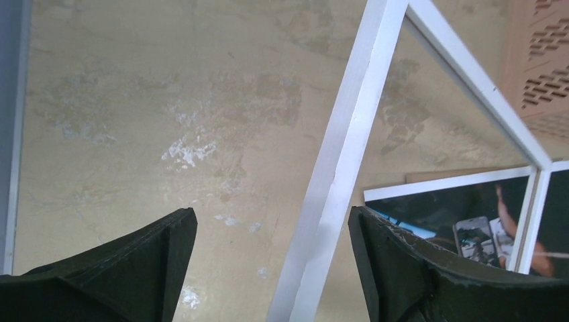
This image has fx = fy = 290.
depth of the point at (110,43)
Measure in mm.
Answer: 420 mm
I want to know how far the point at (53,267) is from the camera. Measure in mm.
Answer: 74 mm
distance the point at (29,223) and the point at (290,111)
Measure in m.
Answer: 0.399 m
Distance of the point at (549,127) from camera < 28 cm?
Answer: no
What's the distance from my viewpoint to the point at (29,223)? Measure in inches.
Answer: 15.4 in
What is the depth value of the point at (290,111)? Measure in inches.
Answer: 17.9 in
